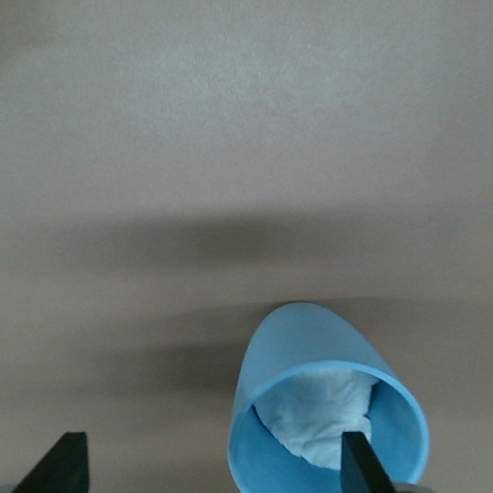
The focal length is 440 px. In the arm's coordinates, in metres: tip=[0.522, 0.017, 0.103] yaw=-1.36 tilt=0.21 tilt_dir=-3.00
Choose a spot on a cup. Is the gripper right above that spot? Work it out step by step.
Cup: at (313, 351)
Where the gripper would land: (228, 323)
Gap right in the image ~ 0.040 m
Gap up in the image ~ 0.025 m, ignoring height (the point only appears below the landing spot because of the viewpoint)
Image right, in the arm's axes = (cos(yaw), sin(yaw)) = (cos(-1.36), sin(-1.36)) = (0.209, -0.978)
Image up, in the arm's axes = (-sin(yaw), cos(yaw)) = (0.978, 0.209)
Move = gap right * image right + gap up * image up = 0.040 * (0.209, -0.978) + 0.025 * (0.978, 0.209) = (0.033, -0.034) m
Target = tip + move = (0.522, 0.017) + (0.033, -0.034) = (0.555, -0.017) m
Length of the move = sqrt(0.033**2 + (-0.034)**2) = 0.047 m
Lined up (within 0.02 m)? 0.047 >= 0.02, so no
